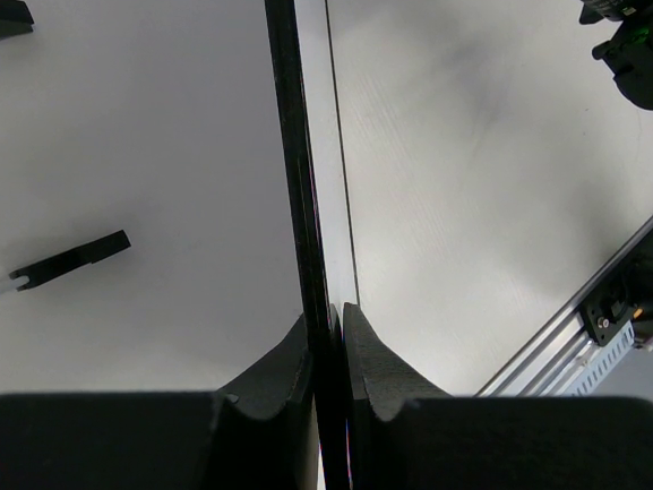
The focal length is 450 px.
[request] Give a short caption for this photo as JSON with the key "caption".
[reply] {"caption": "A robot gripper's dark fingers holding a long black bar above a pale work surface"}
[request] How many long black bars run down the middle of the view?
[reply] There is one long black bar running down the middle.
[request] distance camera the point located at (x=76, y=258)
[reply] Somewhere near 29.7 centimeters.
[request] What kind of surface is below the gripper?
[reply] It is a smooth, pale grey or white surface with a metal rail along one edge.
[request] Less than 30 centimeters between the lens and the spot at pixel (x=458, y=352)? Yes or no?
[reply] no
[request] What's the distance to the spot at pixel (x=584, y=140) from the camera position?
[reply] Looks like 50.6 centimeters.
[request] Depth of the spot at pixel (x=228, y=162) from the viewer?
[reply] It's roughly 34.6 centimeters from the lens.
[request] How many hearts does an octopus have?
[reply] An octopus has three hearts.
